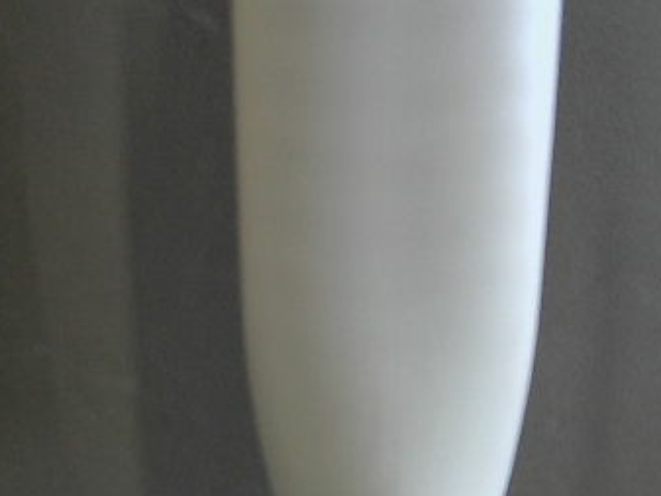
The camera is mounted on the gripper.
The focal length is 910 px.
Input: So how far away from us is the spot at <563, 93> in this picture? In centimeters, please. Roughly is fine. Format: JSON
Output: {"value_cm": 20}
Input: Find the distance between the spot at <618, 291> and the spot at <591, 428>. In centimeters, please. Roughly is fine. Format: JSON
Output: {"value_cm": 3}
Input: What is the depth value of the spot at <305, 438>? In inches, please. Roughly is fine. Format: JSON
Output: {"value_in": 4}
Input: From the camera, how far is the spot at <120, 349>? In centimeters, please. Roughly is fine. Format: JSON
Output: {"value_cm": 20}
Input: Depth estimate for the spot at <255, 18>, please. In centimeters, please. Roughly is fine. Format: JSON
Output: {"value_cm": 11}
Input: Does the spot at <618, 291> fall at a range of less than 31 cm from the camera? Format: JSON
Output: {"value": true}
